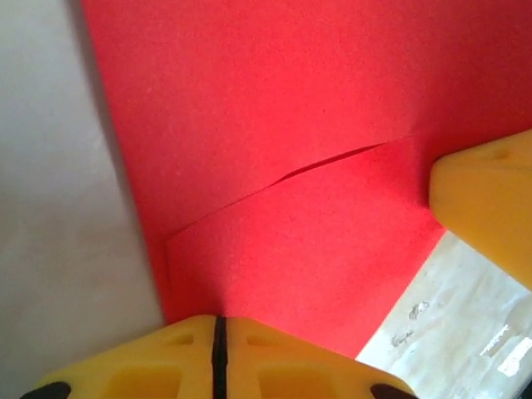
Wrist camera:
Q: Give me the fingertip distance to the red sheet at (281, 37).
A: 62 millimetres
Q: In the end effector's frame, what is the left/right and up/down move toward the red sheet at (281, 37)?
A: right: 11 millimetres, up: 59 millimetres
